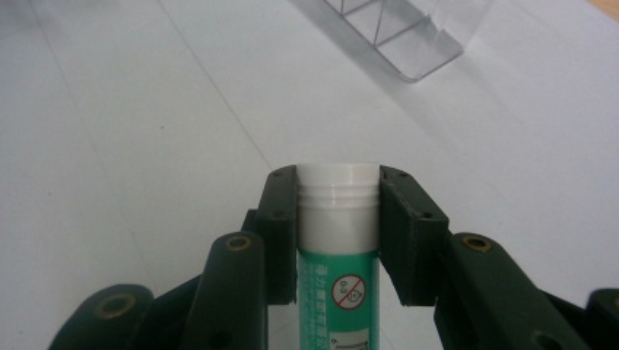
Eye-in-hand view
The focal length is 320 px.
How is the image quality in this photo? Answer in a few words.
Slightly soft and grainy
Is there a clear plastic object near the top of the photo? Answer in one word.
Yes
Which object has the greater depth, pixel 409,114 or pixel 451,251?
Pixel 409,114
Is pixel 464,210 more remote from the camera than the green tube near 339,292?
Yep
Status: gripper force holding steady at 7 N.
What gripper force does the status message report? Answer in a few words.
7 N
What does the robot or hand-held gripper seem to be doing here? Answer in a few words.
Gripping a capped tube
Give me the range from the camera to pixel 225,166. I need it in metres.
0.206 m
